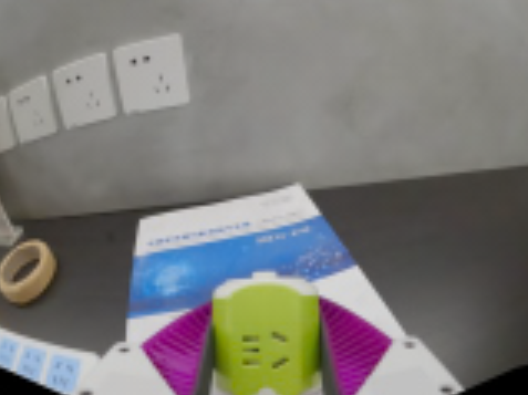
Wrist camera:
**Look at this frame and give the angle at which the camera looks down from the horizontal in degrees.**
33

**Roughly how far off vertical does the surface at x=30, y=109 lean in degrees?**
1

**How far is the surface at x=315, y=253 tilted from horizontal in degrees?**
1

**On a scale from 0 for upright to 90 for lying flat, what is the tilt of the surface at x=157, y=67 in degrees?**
1

